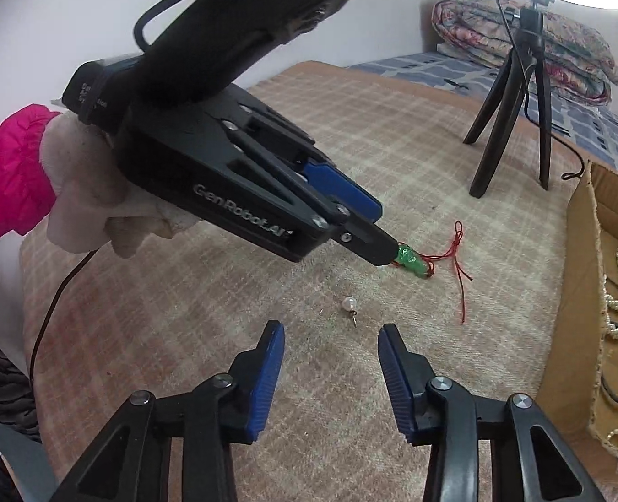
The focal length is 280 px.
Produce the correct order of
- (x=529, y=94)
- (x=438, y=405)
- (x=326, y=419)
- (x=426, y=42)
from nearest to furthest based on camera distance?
(x=438, y=405) < (x=326, y=419) < (x=529, y=94) < (x=426, y=42)

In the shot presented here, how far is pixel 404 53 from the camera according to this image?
2.627 feet

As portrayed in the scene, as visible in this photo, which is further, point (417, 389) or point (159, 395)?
point (159, 395)

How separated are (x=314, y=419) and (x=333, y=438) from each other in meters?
0.015

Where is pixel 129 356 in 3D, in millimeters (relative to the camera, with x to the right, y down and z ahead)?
(-133, 76, 165)

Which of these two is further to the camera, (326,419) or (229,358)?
(229,358)

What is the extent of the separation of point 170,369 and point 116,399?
0.055m

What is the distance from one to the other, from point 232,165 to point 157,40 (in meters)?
0.055

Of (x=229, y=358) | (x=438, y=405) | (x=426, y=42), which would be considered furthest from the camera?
(x=426, y=42)

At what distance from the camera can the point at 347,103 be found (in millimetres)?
390

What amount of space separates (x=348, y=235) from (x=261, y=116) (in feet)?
0.271

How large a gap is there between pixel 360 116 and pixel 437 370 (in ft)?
1.092

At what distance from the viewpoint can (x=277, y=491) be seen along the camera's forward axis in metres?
0.104

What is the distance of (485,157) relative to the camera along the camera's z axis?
0.221 m

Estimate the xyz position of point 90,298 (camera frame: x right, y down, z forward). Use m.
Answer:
(-0.208, 0.043, 0.205)

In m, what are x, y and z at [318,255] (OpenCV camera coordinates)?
(0.007, 0.003, 0.201)

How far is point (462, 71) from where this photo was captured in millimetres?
617

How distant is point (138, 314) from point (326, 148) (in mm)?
251

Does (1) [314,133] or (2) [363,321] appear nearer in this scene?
(2) [363,321]

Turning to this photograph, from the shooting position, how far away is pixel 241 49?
72 mm

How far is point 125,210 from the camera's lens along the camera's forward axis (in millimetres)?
111

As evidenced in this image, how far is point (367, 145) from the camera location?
298 millimetres

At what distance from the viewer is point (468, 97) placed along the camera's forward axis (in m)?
0.399
